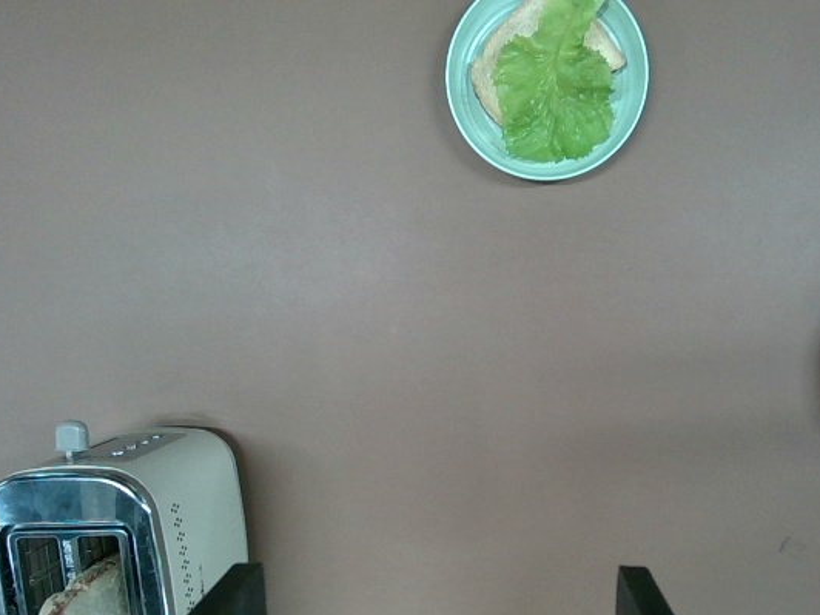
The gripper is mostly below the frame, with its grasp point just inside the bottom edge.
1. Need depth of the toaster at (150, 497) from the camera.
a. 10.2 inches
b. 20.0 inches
b.
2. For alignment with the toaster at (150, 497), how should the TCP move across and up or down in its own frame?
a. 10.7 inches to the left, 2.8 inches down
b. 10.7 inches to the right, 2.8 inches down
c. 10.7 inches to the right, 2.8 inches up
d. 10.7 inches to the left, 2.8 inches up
a.
